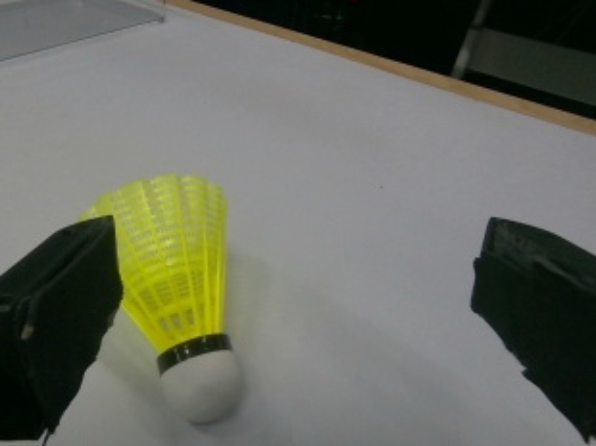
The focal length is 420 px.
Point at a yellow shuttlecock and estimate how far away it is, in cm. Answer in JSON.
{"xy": [168, 210], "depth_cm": 15.1}
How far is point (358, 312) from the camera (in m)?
0.189
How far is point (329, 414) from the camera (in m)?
0.153
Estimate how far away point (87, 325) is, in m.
0.077
